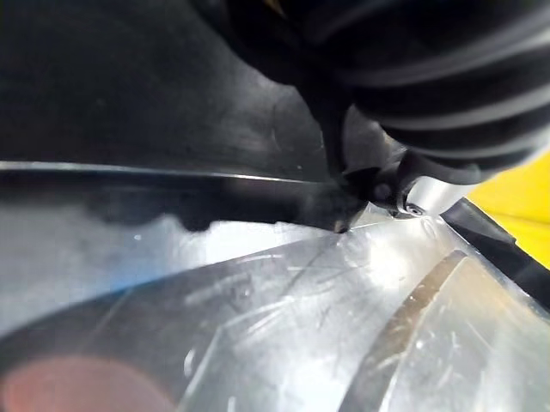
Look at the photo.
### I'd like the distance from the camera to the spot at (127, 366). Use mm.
66 millimeters

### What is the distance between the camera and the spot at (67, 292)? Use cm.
6.9 centimeters

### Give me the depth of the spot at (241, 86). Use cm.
8.2 centimeters

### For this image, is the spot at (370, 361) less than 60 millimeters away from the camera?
no

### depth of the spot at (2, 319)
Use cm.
6.0 centimeters

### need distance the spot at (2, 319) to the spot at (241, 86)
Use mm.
84 millimeters

